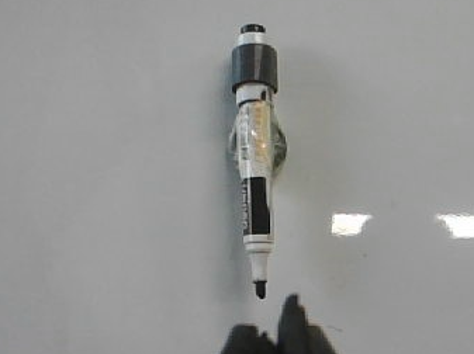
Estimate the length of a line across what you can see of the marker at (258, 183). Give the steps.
Real size ≈ 13.7 cm
Endpoints: (258, 24), (258, 297)
Size in pixels = 297 - 24 = 273 px
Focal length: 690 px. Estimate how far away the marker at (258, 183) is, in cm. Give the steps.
Depth = focal length · real size / size in pixels = 690 · 13.7 / 273 = 34.6 cm
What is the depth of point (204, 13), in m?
0.374
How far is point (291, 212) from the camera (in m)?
0.360
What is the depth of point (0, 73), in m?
0.373
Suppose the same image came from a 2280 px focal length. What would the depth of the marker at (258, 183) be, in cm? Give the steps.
Depth = focal length · real size / size in pixels = 2280 · 13.7 / 273 = 114.4 cm
